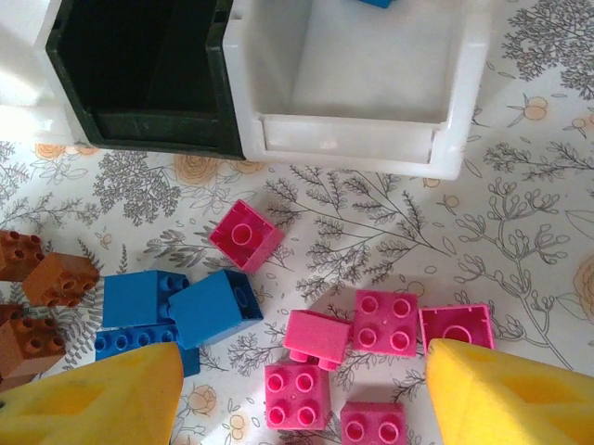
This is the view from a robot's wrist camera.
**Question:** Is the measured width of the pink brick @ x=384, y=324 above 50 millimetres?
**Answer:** No.

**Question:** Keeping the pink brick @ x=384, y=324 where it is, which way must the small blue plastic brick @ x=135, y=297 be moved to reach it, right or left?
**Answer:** right

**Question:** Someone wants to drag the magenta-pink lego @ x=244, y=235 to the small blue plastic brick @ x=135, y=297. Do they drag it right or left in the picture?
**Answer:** left

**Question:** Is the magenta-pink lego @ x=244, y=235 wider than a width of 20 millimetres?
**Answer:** Yes.

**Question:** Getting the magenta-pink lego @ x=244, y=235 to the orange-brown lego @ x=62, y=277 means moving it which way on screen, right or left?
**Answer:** left

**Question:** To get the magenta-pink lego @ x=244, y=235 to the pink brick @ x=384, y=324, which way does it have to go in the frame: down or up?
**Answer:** down

